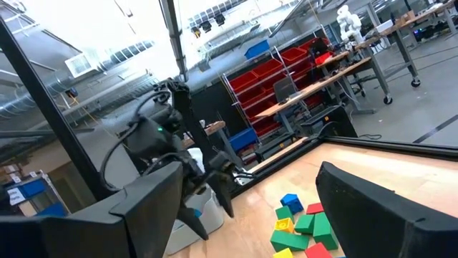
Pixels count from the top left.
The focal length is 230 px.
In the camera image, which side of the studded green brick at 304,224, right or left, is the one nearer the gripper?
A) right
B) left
B
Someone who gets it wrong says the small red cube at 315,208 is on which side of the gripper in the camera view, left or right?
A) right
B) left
B
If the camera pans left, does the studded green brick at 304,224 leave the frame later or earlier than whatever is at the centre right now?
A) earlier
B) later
A
